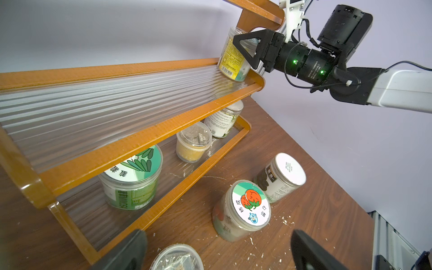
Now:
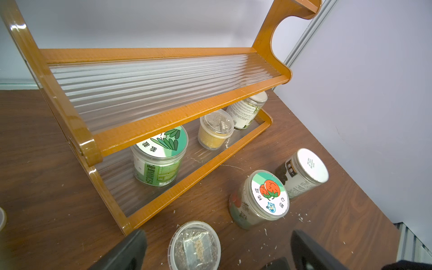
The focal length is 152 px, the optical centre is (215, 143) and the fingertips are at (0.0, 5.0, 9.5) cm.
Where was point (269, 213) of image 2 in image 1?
[251, 225]
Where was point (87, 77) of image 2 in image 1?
[37, 104]
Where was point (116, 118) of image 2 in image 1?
[73, 148]
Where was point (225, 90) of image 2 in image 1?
[199, 103]
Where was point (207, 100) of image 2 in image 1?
[178, 117]
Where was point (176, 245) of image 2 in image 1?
out of view
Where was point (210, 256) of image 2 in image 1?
out of view
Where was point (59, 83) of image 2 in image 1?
[2, 113]
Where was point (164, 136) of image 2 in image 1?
[136, 157]
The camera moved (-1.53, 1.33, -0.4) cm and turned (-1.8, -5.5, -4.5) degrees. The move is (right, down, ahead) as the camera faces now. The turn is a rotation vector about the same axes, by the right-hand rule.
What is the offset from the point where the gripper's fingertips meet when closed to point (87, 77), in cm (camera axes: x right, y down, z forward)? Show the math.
Match in image 1: (37, 104)
Lens distortion: small
Corrected for the turn = (37, 104) rotated by (1.8, 5.5, 4.5) degrees = (70, 91)
Disparity in x = 70 - 87 = -17 px
Pixels from centre = 70 - 215 = -145 px
Depth = (focal length × move right - pixels from centre × move ahead) / disparity = (152 × (-1.53) - (-145) × (-0.4)) / (-17) = (-232.56 - 58) / (-17) = -290.56 / (-17) = 17.1 cm
Right of the camera ≈ -14.5 cm
Down from the camera ≈ -7.0 cm
Offset = (right, down, depth) - fingertips = (-14.5, -7.0, 17.1) - (0.0, 5.0, 9.5) = (-14.5, -12.0, 7.6) cm
Between the fingers? no
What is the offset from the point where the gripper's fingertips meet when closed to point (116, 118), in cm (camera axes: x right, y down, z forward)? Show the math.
Match in image 1: (73, 148)
Lens distortion: small
Corrected for the turn = (73, 148) rotated by (1.8, 5.5, 4.5) degrees = (98, 133)
Disparity in x = 98 - 116 = -18 px
Pixels from centre = 98 - 215 = -117 px
Depth = (focal length × move right - pixels from centre × move ahead) / disparity = (152 × (-1.53) - (-117) × (-0.4)) / (-18) = (-232.56 - 46.8) / (-18) = -279.36 / (-18) = 15.5 cm
Right of the camera = (x - centre x) × depth / focal length = (116 - 215) × 15.5 / 152 = -10.1 cm
Down from the camera = (y - centre y) × depth / focal length = (118 - 143) × 15.5 / 152 = -2.5 cm
Offset = (right, down, depth) - fingertips = (-10.1, -2.5, 15.5) - (0.0, 5.0, 9.5) = (-10.1, -7.5, 6.0) cm
Between the fingers? no
